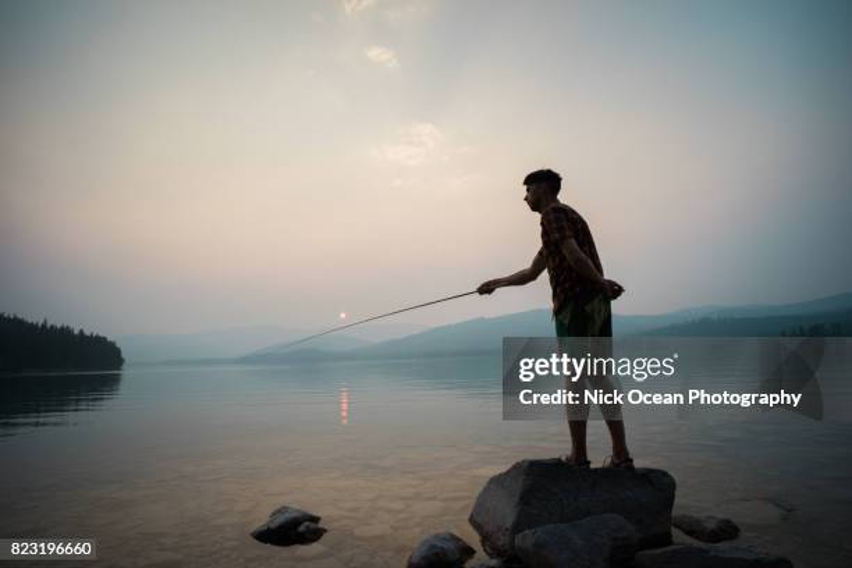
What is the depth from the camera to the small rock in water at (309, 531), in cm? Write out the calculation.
Edge pixels: (296, 531), (326, 531)
Real span parallel to the image plane ~ 35.4 cm
Span in pixels = 326 - 296 = 30 px
Focal length ~ 480 px
Depth = focal length * real span / span in pixels = 480 * 35.4 / 30 = 566.4 cm
